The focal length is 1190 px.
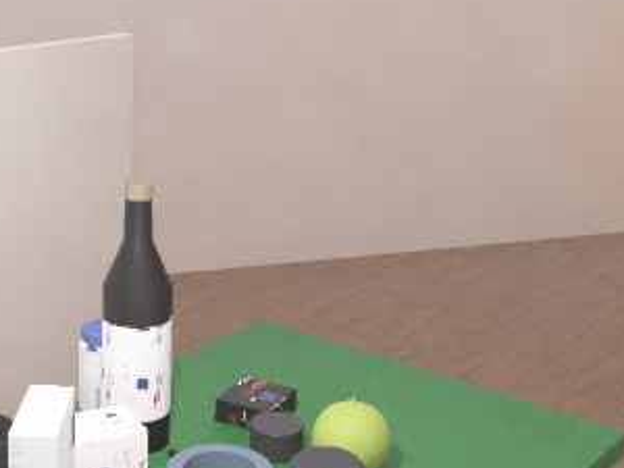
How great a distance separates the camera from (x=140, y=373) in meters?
1.264

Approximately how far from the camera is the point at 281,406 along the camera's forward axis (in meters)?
1.382

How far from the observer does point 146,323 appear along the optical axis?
4.098ft

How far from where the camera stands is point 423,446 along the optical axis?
135.8 centimetres

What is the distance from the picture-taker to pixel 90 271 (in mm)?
1783

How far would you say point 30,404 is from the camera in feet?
3.260

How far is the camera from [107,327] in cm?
126.2

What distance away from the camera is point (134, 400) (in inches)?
50.07
